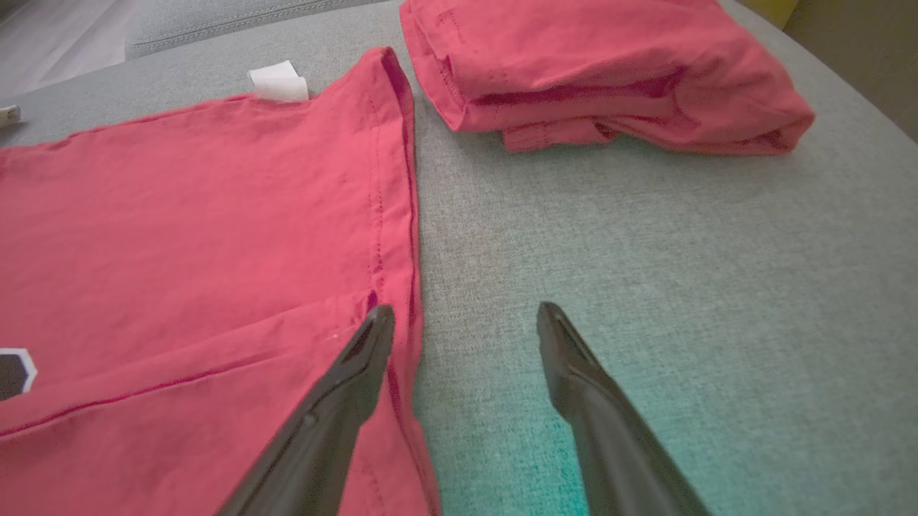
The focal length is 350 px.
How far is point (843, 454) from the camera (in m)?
0.100
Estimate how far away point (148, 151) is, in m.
0.177
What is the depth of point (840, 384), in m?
0.109
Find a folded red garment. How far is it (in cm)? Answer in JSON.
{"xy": [610, 64], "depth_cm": 12.2}
